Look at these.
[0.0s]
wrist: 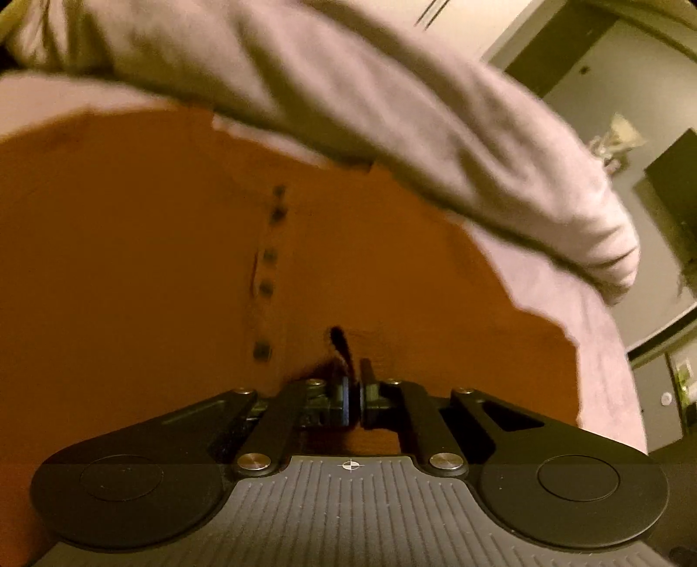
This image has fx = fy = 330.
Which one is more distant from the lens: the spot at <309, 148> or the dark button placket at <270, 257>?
spot at <309, 148>
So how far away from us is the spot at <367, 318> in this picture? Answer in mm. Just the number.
211
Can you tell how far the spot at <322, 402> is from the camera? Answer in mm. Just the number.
99
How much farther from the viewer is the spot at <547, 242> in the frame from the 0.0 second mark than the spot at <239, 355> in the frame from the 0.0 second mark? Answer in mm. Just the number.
278
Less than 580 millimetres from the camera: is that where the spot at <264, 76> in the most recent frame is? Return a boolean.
True
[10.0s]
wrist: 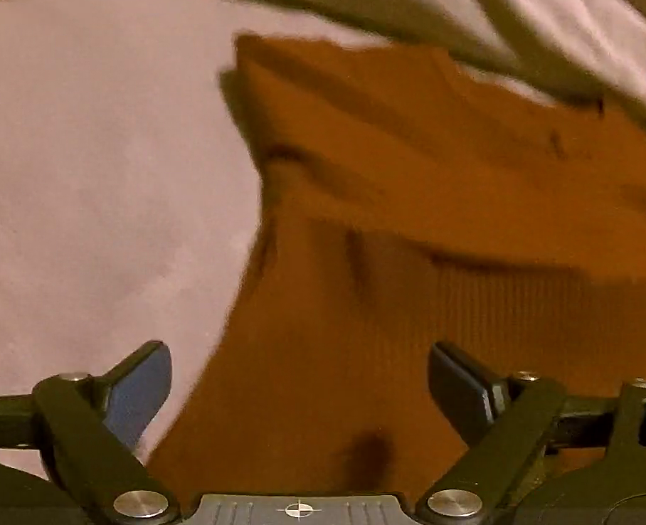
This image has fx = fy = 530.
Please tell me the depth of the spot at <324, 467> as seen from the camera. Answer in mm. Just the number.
180
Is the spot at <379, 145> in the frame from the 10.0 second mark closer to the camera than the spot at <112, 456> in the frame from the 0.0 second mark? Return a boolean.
False
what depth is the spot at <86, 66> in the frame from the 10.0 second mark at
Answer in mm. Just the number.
302
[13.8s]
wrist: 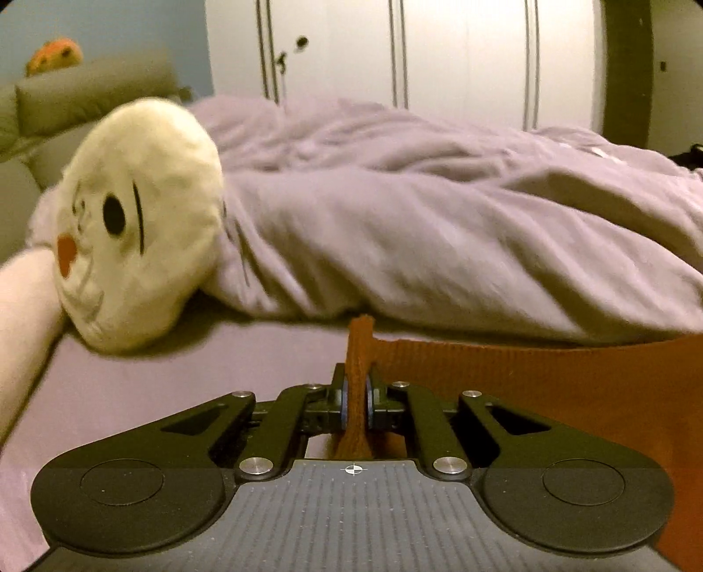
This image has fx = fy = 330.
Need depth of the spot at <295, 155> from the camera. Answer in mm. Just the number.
476
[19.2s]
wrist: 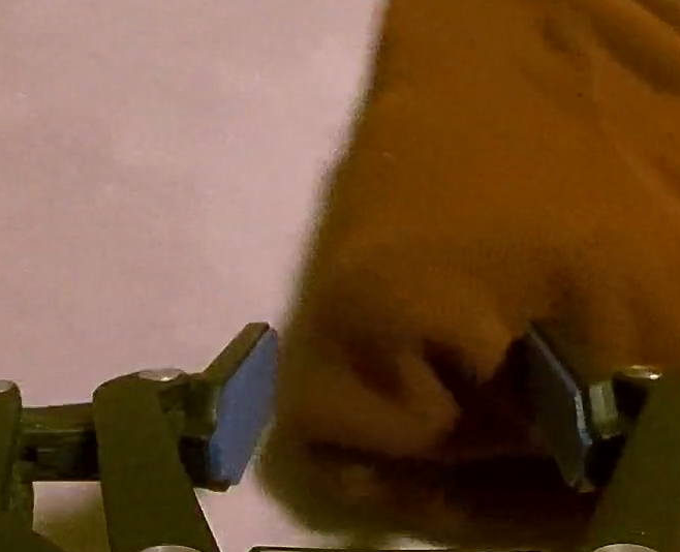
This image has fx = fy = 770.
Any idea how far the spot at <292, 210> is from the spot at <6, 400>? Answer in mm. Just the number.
137
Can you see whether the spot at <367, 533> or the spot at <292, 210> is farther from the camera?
spot at <292, 210>
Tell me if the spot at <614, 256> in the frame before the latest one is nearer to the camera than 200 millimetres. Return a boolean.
False
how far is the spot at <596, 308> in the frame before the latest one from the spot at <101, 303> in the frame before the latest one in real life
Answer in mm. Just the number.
510
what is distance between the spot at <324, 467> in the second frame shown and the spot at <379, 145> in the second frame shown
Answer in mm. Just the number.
187
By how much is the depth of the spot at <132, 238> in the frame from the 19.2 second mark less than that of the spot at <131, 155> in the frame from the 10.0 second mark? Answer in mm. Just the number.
65
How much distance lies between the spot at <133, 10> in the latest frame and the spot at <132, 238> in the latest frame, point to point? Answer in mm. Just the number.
90
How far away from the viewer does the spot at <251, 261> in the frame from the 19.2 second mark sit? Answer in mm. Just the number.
210
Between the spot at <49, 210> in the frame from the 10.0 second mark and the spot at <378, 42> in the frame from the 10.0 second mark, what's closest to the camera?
spot at <49, 210> in the frame from the 10.0 second mark
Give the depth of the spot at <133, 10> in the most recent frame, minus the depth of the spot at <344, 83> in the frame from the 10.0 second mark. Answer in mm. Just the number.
-77
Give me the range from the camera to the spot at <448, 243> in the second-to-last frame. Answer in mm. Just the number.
291
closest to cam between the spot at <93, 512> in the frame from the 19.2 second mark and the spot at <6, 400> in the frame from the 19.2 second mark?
spot at <6, 400> in the frame from the 19.2 second mark
